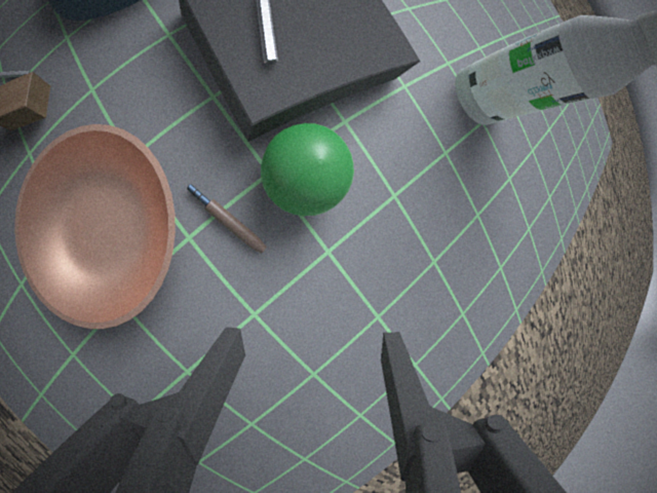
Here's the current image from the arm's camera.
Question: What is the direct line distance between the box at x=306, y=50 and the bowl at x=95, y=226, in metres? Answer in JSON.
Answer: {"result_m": 0.13}

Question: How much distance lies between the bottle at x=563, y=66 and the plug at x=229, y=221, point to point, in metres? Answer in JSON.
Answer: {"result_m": 0.20}

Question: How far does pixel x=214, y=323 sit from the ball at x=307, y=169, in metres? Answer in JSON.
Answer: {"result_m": 0.09}

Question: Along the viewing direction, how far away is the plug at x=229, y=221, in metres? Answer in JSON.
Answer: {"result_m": 0.14}

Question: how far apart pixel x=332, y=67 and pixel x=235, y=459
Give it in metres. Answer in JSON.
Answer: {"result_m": 0.24}

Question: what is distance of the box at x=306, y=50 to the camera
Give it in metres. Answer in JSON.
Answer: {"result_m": 0.12}

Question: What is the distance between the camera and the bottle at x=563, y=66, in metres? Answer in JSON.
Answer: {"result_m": 0.10}

